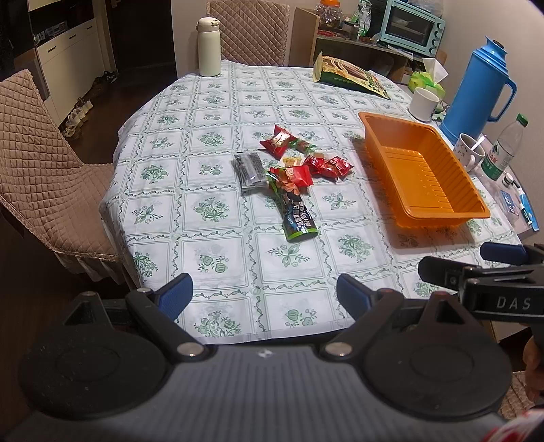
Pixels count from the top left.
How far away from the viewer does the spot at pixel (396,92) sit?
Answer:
0.722 m
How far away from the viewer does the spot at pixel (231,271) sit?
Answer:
0.314 m
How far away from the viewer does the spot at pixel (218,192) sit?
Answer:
0.390 m
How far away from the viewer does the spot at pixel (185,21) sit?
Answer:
1.117 m
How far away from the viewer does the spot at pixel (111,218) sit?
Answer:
0.375 m
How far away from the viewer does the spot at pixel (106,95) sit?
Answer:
2.075 m
